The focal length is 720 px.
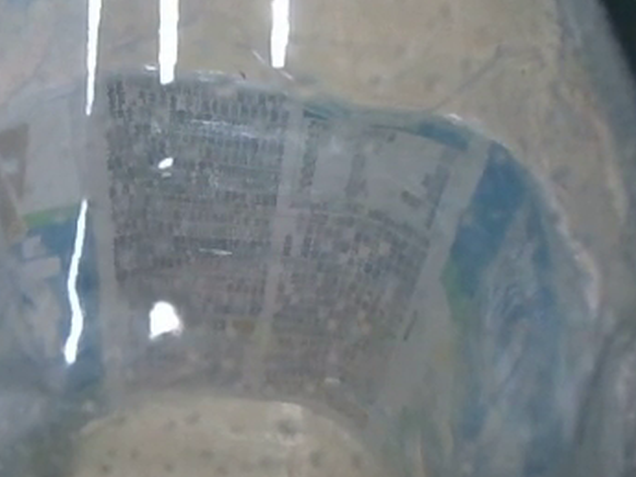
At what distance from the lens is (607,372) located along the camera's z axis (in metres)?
0.260

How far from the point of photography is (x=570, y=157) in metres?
0.302

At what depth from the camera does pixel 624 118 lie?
0.318m

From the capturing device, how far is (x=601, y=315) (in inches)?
10.62

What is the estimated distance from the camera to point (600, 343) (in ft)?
0.869

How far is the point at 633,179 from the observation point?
303mm

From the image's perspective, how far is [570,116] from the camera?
31.2 centimetres

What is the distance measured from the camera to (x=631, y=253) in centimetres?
28.4

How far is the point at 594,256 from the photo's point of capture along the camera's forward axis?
0.921 ft
